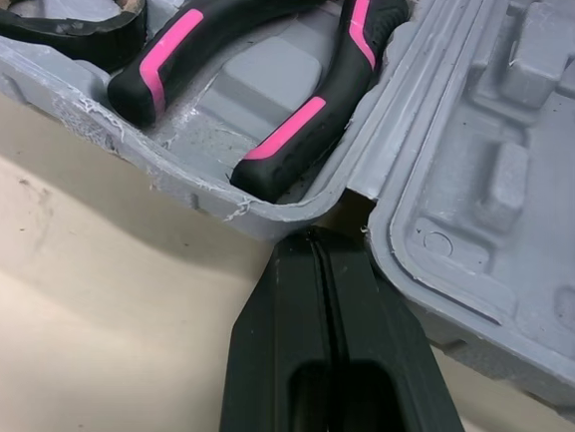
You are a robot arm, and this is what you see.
Which is farther out, the point at <162, 358> or the point at <244, 82>?
A: the point at <244, 82>
B: the point at <162, 358>
=> A
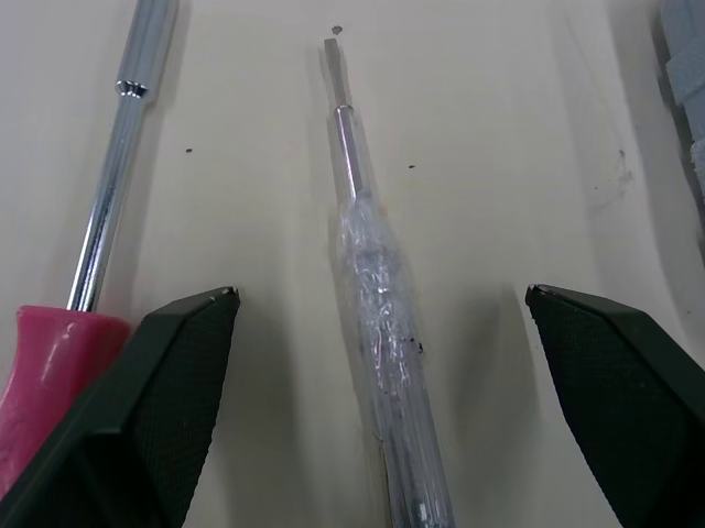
Which is farther out, the point at <150, 374> or the point at <218, 80>?
A: the point at <218, 80>
B: the point at <150, 374>
=> A
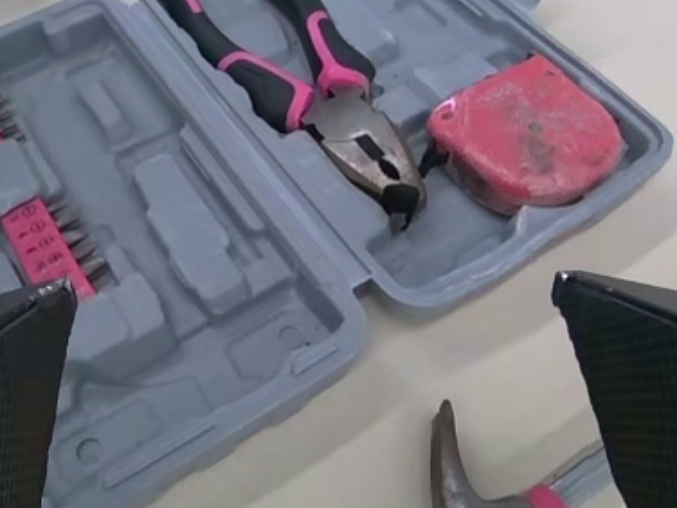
Which is farther out, the point at <609, 96> or the point at <447, 292>?
A: the point at <609, 96>
B: the point at <447, 292>
=> A
